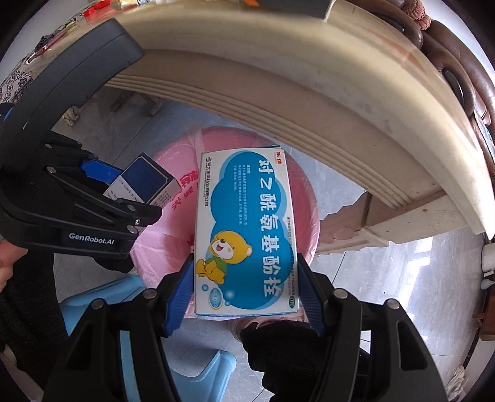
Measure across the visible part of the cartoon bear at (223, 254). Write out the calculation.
Real span ≈ 3.3 cm
Opposite edges: (202, 276), (241, 236)
Span in the image = √((241 − 202)² + (276 − 236)²) = 56 px
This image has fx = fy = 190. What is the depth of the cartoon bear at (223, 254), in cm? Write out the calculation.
Distance = focal length × real span / span in the image = 190 × 3.3 / 56 = 11.2 cm
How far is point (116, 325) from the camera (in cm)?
5.7
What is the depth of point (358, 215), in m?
0.249
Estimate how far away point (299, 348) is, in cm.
21.6
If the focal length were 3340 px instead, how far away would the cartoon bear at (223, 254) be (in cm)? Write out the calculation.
Distance = focal length × real span / span in the image = 3340 × 3.3 / 56 = 196.8 cm
